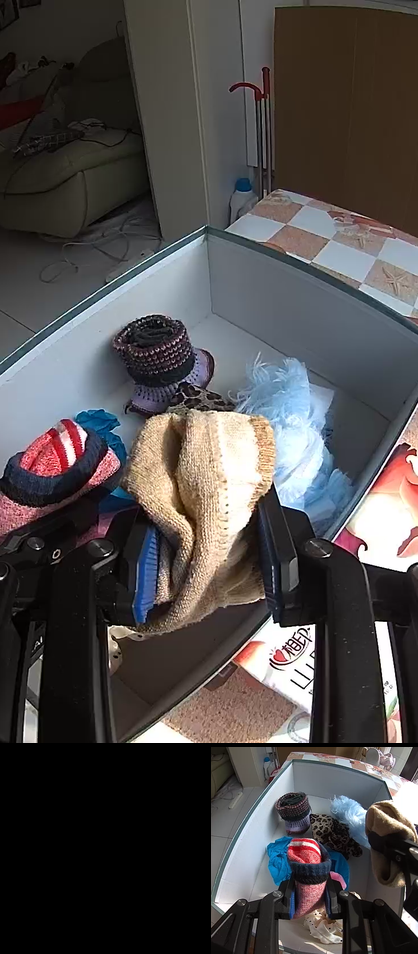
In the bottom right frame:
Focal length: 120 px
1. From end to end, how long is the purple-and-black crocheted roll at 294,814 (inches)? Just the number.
3.1
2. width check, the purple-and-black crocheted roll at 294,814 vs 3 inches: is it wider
No
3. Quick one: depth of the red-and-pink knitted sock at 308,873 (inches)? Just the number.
3.2
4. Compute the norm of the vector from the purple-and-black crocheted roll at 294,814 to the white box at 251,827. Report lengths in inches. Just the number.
2.9
